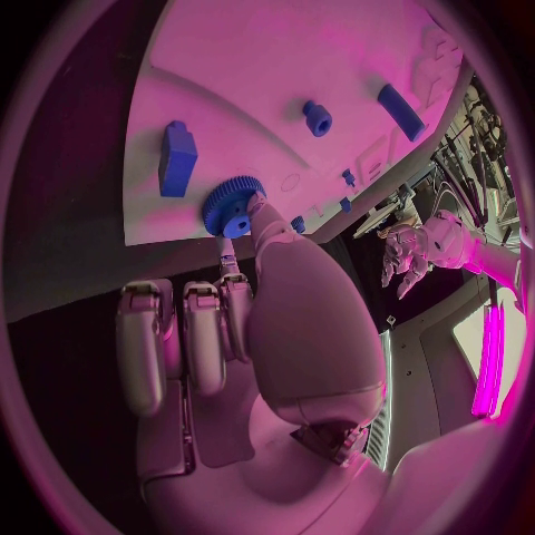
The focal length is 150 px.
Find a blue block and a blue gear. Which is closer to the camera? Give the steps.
Blue block: at (178, 151), depth ≈ 5.0 cm
Blue gear: at (225, 208), depth ≈ 12.1 cm
Compare the depths: 5.0 < 12.1
Closer: blue block
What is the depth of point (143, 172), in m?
0.07
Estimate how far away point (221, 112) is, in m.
0.06
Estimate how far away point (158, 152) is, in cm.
6.5
